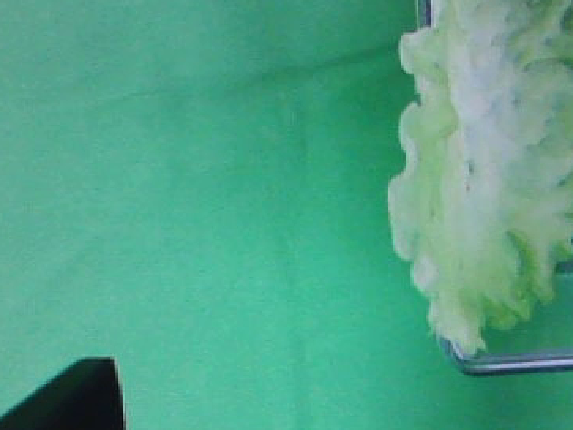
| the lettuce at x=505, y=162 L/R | Right |
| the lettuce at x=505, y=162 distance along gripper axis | 11.5 cm |
